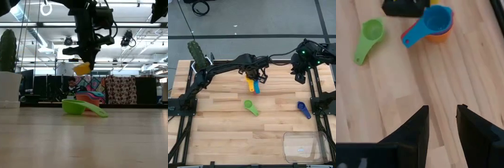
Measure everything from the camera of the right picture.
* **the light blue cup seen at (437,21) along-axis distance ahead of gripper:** 0.32 meters.
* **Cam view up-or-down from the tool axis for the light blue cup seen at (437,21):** Up.
